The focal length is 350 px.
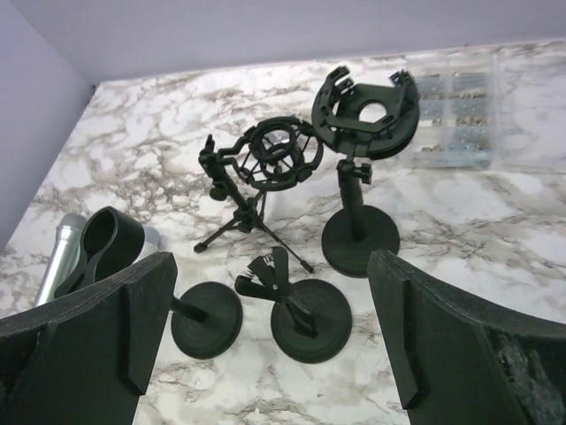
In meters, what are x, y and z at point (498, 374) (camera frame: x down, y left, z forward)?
(0.028, -0.037, 0.060)

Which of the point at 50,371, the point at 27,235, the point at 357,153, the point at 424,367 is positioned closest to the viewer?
the point at 50,371

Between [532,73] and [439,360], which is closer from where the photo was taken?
[439,360]

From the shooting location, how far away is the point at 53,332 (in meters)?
0.07

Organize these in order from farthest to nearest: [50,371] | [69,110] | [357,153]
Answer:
[69,110]
[357,153]
[50,371]

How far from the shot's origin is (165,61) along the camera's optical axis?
809 mm

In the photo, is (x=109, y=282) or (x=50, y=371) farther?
(x=109, y=282)

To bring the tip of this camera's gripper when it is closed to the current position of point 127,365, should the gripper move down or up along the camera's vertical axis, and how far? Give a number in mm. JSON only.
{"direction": "down", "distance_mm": 26}

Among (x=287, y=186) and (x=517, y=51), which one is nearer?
(x=287, y=186)

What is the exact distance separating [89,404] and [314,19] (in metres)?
0.70

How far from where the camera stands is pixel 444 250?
464 millimetres

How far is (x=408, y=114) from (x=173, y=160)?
496 mm

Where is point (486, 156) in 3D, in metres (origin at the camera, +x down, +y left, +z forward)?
(-0.085, -0.295, 0.503)

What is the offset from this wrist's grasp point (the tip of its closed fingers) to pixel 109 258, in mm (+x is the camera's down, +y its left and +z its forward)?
(21, 156, 169)

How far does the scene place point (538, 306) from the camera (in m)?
0.40

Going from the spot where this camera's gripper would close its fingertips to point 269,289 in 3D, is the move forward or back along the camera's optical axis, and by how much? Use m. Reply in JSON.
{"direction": "forward", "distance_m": 0.126}

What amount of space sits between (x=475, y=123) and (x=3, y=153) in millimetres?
925

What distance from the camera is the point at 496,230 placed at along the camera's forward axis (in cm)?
45.7

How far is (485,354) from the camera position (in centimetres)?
6.4

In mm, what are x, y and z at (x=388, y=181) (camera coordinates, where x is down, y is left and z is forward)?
(-51, -159, 535)

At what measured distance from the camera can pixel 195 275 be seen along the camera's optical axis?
1.808 feet

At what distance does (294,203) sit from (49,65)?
2.375 feet

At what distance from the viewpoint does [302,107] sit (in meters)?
0.66

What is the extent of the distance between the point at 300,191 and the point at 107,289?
0.48 m

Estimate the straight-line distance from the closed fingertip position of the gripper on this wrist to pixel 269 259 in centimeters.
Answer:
13.4

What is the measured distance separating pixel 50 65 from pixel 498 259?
101.5cm

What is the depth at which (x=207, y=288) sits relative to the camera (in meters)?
0.52
